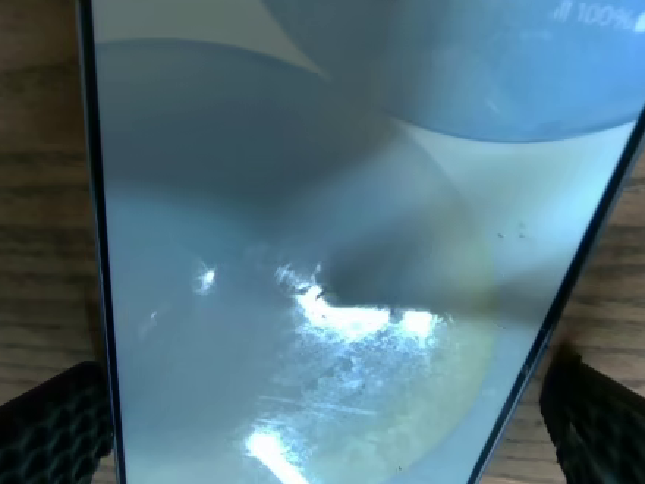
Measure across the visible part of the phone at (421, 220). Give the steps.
Physical size ~ 8.2 cm
Endpoints: (97, 220), (604, 220)
Size in the image = 604 - 97 = 507 px
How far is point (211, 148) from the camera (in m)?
0.069
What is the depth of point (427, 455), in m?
0.096
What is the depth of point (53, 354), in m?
0.096
